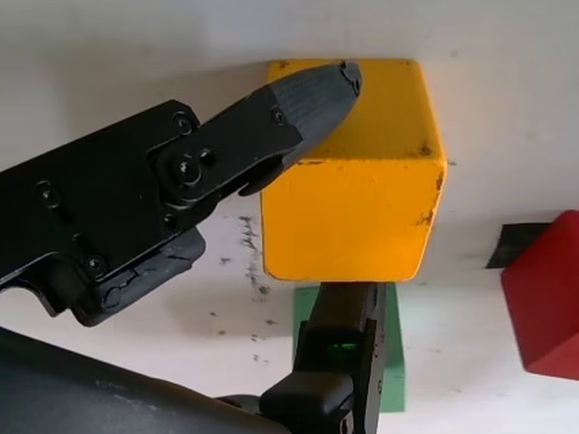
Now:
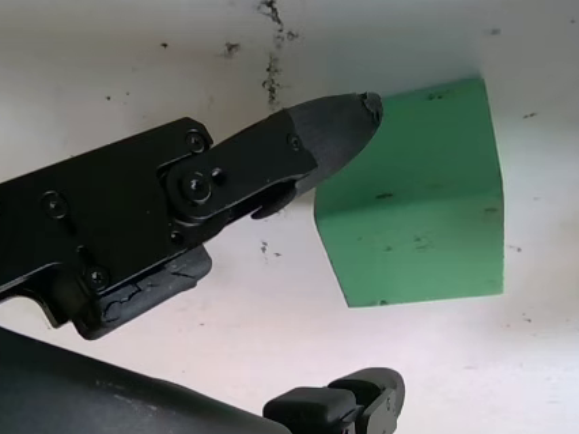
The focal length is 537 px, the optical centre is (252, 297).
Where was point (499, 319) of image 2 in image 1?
[437, 391]
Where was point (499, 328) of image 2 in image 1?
[438, 397]
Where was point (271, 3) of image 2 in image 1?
[248, 241]
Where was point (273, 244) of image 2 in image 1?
[263, 357]
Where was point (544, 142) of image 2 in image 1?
[436, 295]
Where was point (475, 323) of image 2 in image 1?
[419, 395]
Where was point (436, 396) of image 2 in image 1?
out of view
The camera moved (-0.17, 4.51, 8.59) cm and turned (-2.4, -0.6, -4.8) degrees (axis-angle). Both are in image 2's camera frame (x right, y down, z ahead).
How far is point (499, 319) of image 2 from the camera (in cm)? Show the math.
Match in image 1: (437, 391)
Lens distortion: small
Corrected for the turn = (437, 391) rotated by (2.4, 0.6, 4.8) degrees = (434, 384)
Shift in x = 434 - 499 = -65 px
Pixels from centre = 434 - 252 = 182 px
Depth = (focal length * move right - pixels from centre * move ahead) / shift = (537 * (-0.17) - 182 * 8.59) / (-65) = (-91.29 - 1563.38) / (-65) = -1654.67 / (-65) = 25.5 cm
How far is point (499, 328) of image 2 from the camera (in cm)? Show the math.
Match in image 1: (438, 397)
Lens distortion: small
Corrected for the turn = (438, 397) rotated by (2.4, 0.6, 4.8) degrees = (435, 390)
Shift in x = 435 - 499 = -64 px
Pixels from centre = 435 - 252 = 183 px
Depth = (focal length * move right - pixels from centre * move ahead) / shift = (537 * (-0.17) - 183 * 8.59) / (-64) = (-91.29 - 1571.97) / (-64) = -1663.26 / (-64) = 26.0 cm
